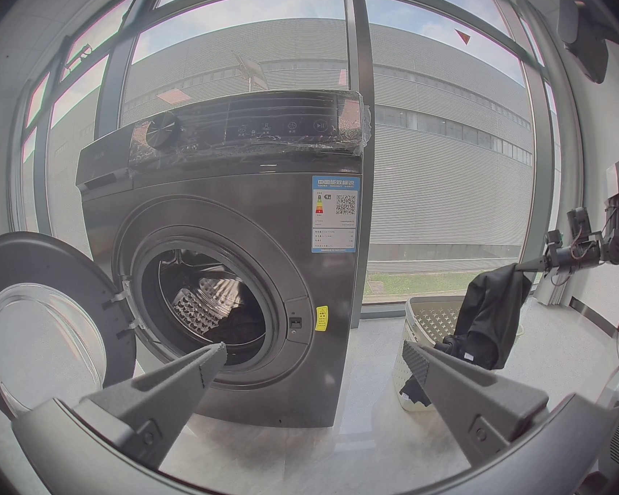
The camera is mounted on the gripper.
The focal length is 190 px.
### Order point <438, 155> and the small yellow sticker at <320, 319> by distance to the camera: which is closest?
the small yellow sticker at <320, 319>

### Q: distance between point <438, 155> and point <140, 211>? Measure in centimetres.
Around 120.3cm, point to point.

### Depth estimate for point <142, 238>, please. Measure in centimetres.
28.0cm or so.

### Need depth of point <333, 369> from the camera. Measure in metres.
About 0.359m.

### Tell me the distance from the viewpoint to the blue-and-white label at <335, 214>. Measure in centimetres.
26.5cm from the camera.

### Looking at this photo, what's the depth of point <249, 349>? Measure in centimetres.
Depth: 40.9cm.

